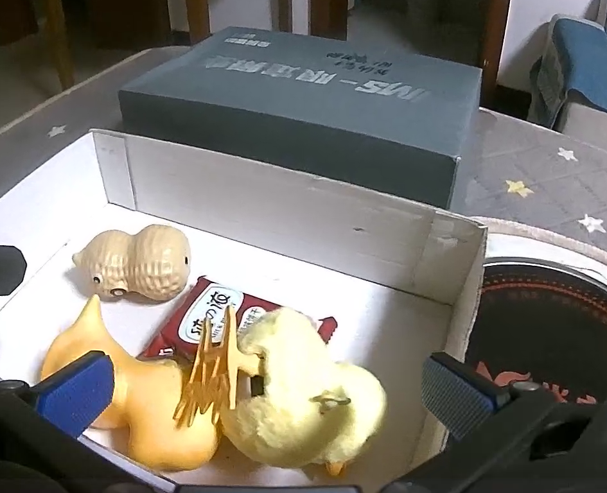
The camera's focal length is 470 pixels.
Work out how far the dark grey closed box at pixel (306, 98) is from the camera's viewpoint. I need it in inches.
12.8
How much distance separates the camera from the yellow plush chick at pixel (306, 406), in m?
0.158
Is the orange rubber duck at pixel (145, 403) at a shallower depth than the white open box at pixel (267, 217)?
Yes.
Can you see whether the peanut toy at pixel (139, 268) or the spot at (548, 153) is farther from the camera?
spot at (548, 153)
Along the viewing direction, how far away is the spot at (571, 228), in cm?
33.0
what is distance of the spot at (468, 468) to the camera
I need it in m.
0.062
